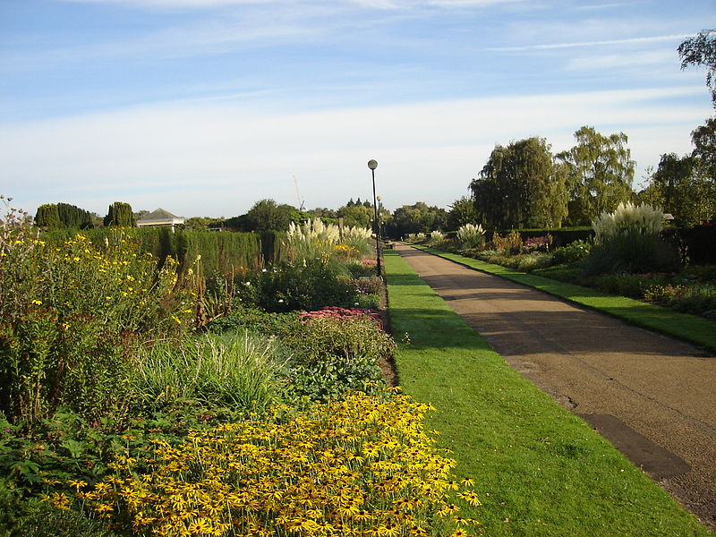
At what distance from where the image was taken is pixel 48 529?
2.94 meters

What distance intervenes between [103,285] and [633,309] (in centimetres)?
1170

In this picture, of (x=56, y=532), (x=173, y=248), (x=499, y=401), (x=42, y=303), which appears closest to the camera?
(x=56, y=532)

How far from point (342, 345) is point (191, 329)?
2728 mm

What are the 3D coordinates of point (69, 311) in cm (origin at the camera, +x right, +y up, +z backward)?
(-269, -40, -551)

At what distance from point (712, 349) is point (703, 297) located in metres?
4.17

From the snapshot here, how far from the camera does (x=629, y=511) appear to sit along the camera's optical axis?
433cm

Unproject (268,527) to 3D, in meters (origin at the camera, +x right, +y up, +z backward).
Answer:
(-0.50, -1.43, -3.27)

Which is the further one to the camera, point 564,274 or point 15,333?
point 564,274

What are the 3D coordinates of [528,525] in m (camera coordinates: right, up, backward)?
(1.21, -1.82, -4.19)

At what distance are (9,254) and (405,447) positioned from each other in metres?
4.48

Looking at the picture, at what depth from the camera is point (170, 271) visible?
874 centimetres

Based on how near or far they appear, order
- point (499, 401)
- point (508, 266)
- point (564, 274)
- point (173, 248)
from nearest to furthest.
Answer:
point (499, 401) < point (173, 248) < point (564, 274) < point (508, 266)

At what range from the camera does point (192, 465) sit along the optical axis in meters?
4.25

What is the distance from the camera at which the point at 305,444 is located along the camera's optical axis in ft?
12.9

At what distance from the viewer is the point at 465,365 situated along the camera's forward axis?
8.94 meters

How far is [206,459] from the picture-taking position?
12.9 feet

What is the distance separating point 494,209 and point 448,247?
9010 mm

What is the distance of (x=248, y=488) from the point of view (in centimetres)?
345

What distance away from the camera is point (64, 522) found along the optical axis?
10.1 feet

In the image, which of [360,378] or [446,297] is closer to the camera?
[360,378]

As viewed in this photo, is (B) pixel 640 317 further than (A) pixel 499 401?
Yes

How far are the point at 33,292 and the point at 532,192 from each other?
39638mm
